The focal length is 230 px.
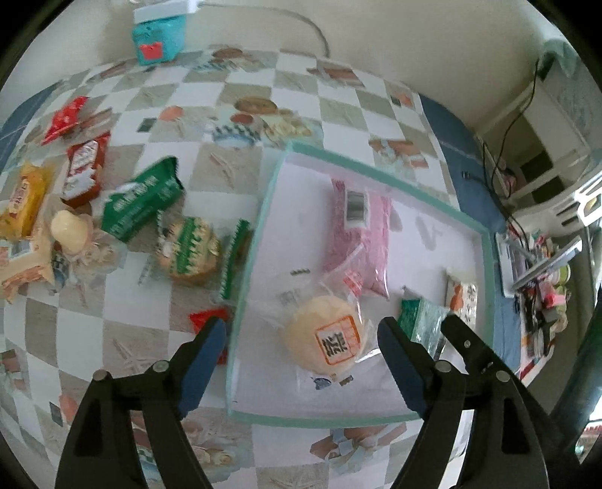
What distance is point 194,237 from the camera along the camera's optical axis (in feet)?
0.52

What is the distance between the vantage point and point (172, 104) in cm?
20.6

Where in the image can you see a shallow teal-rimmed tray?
[414,213]

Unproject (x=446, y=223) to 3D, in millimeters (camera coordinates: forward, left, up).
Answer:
(255, -191, 46)

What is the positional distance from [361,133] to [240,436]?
0.35 metres

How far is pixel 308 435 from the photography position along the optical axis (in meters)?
0.15

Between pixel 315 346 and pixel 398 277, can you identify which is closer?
pixel 315 346

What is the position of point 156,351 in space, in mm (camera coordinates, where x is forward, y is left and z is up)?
(145, 112, -72)

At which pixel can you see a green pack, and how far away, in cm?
(143, 199), 13.6 cm

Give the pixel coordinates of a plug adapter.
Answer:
(164,11)

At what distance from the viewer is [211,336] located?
0.300ft

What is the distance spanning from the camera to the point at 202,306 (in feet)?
0.54

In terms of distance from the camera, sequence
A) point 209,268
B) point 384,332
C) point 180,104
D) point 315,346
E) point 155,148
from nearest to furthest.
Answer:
point 384,332, point 315,346, point 209,268, point 155,148, point 180,104

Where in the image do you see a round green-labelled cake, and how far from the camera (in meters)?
[187,248], 0.154 meters

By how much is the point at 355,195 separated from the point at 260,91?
200mm

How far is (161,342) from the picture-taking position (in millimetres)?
149

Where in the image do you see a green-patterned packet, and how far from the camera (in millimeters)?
[421,320], 176 millimeters

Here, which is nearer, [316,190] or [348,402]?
[348,402]

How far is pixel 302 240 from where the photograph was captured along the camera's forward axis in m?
0.20

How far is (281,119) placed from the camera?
0.770 feet

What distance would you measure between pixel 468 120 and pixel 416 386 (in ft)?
2.19

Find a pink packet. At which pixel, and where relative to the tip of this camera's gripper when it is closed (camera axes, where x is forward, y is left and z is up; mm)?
(361,233), offset (40, -47, 54)

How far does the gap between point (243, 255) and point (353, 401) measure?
6.19 inches
